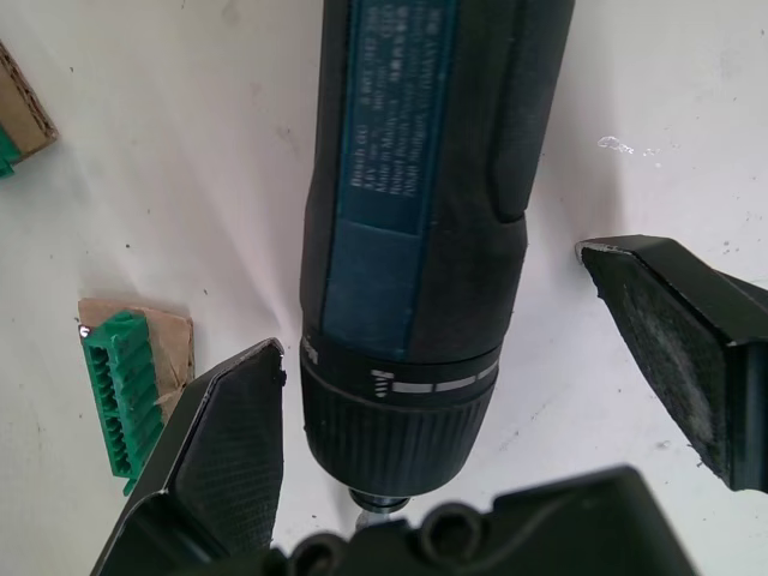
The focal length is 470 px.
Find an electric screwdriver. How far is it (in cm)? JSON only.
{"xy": [438, 87], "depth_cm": 6.6}
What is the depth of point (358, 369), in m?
0.082
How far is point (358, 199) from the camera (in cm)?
7.3
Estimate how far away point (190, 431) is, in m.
0.071
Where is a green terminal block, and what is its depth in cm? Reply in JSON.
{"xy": [118, 351], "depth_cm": 11.4}
